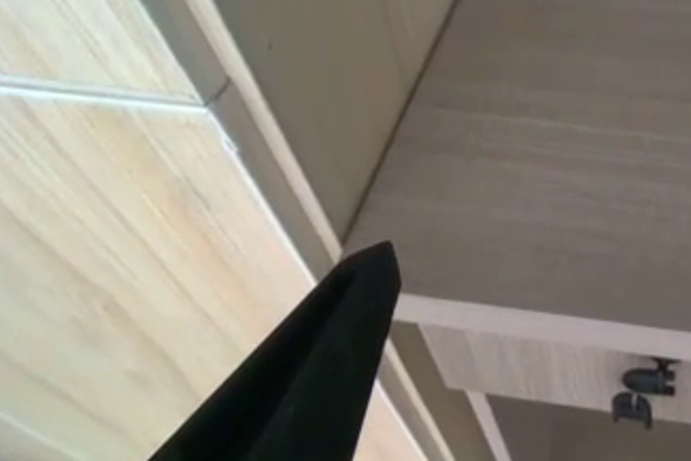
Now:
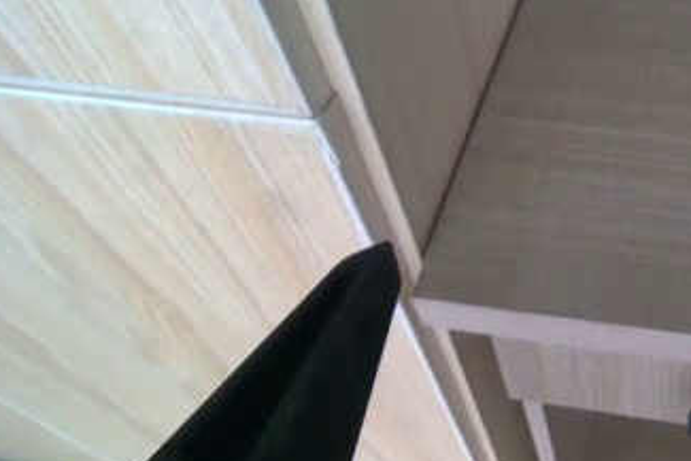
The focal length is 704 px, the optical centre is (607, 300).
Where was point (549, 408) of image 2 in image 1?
[492, 399]
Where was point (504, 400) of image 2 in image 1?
[445, 390]
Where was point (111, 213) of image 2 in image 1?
[32, 202]
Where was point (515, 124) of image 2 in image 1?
[444, 116]
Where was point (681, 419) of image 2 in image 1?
[606, 406]
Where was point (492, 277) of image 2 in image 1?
[409, 264]
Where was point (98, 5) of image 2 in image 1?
out of view
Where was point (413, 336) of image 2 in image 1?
hidden
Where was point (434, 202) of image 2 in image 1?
[357, 192]
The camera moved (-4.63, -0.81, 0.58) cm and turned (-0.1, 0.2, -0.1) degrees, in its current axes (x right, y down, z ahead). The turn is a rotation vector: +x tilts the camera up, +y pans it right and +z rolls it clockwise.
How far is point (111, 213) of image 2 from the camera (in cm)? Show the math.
Match in image 1: (32, 202)
Lens distortion: too large to triangulate
Depth by eye ~ 34.0 cm
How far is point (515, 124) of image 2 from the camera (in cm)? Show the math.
Match in image 1: (444, 116)
Lens distortion: small
Without the rotation = (444, 116) rotated by (0.1, -0.2, 0.1) degrees = (442, 114)
Shift in x = 442 - 515 = -73 px
Pixels from centre = 442 - 607 = -165 px
Depth = (focal length * move right - pixels from centre * move ahead) / shift = (704 * (-4.63) - (-165) * 0.58) / (-73) = (-3259.52 - (-95.7)) / (-73) = -3163.82 / (-73) = 43.3 cm
